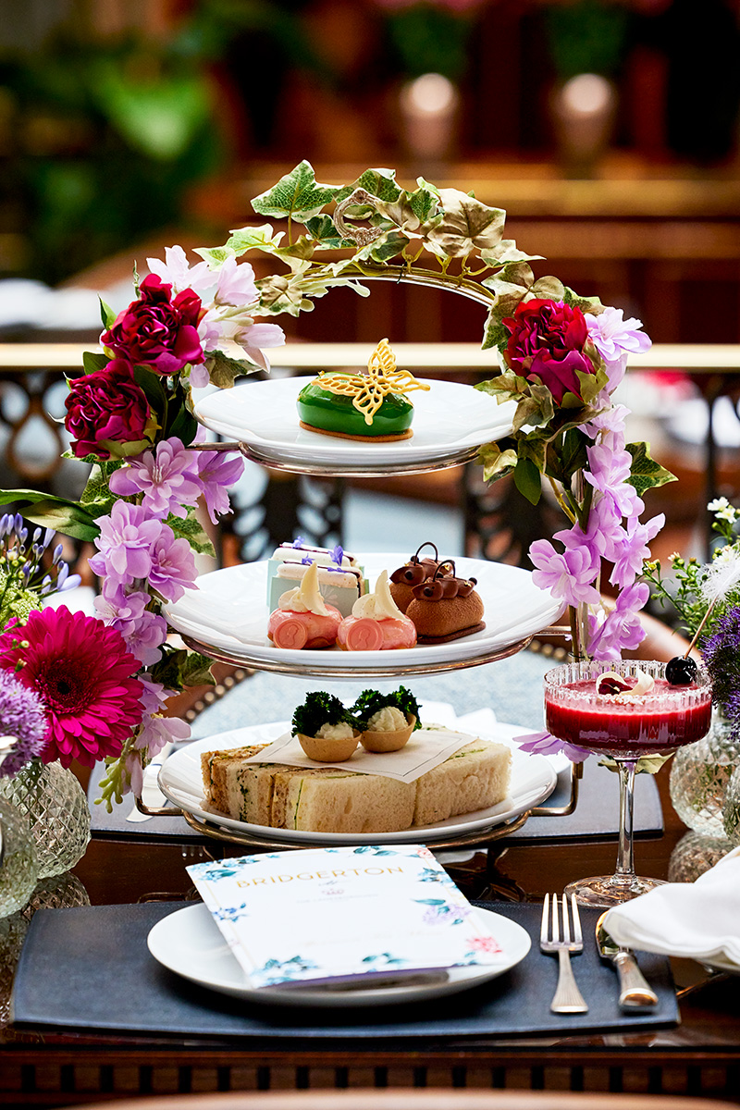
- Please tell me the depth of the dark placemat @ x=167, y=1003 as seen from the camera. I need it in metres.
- Somewhere near 1.23m.
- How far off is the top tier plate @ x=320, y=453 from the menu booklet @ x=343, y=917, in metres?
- The distance is about 0.31m.
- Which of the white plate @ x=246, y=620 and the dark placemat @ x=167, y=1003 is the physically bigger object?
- The dark placemat is the bigger object.
